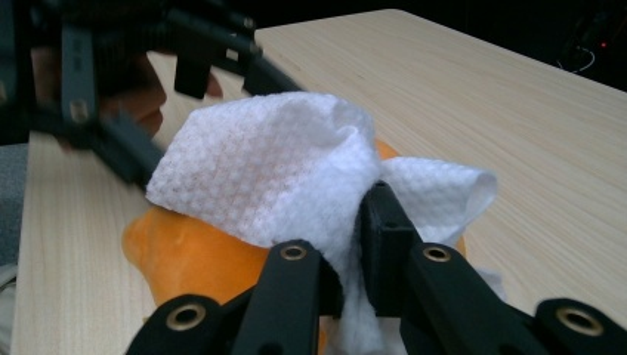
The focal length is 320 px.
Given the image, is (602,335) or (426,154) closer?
(602,335)

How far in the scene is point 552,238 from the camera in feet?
0.708

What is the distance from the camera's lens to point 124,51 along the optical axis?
158 millimetres

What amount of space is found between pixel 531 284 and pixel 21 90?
26.3 cm

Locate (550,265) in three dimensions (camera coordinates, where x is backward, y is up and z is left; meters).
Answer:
(-0.200, -0.055, -0.149)

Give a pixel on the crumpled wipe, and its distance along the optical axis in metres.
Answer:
[274, 170], 0.090 metres

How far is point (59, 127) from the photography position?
0.369 feet

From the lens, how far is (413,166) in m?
0.105

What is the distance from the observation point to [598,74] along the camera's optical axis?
151.1 centimetres

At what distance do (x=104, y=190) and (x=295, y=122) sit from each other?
0.221m

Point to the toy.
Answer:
(184, 250)

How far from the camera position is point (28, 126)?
111 millimetres

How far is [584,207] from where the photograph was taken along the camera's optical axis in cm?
23.8

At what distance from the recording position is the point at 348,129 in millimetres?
92

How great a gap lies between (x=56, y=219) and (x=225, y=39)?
17.5 centimetres

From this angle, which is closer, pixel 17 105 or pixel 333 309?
pixel 333 309

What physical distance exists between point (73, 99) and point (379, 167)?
0.108 meters

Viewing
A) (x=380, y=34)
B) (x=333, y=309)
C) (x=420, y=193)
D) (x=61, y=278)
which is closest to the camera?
(x=333, y=309)

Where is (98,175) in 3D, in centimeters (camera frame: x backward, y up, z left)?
(-25.5, 0.2, 17.1)
